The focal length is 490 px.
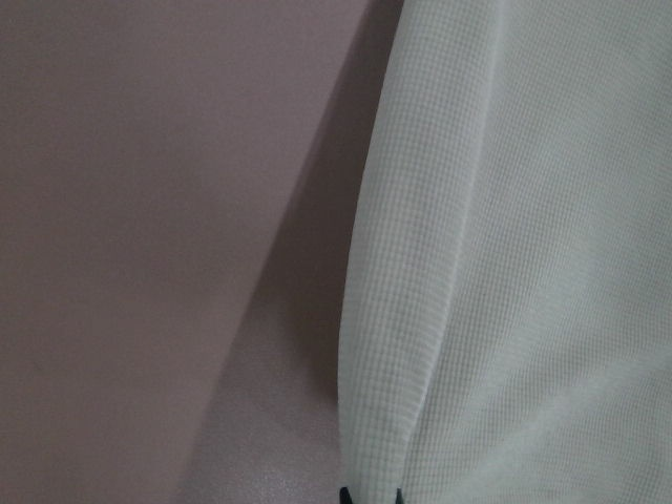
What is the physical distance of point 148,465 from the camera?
185 mm

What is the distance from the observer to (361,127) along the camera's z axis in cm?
19.9

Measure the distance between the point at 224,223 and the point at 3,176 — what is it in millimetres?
76

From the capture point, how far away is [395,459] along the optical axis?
14.4 cm

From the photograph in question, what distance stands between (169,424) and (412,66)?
0.160 meters

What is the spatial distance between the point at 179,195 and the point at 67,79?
0.055 meters

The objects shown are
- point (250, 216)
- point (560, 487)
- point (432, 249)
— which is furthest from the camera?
point (560, 487)

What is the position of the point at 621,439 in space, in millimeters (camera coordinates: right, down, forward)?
(134, 87, 229)

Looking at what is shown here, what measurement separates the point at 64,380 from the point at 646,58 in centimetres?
28.7

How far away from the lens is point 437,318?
16.3 cm

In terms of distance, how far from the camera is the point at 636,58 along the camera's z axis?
23.0 cm

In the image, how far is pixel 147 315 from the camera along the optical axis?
182 mm

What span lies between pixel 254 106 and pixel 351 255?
0.071 meters

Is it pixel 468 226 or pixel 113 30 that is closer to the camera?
pixel 113 30

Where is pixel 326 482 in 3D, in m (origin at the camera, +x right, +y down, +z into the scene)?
(-0.004, 0.094, 0.202)

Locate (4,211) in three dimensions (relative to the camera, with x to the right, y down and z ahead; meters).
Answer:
(-0.115, -0.015, 0.168)

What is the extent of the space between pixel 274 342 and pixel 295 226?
0.047 metres

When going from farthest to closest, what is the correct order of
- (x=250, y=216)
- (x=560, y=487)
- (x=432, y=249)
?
(x=560, y=487)
(x=250, y=216)
(x=432, y=249)

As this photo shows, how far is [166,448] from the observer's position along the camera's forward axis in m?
0.186

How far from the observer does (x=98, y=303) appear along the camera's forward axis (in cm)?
17.7

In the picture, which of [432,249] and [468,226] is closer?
[432,249]

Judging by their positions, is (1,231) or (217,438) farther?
(217,438)

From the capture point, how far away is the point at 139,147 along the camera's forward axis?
0.178 metres
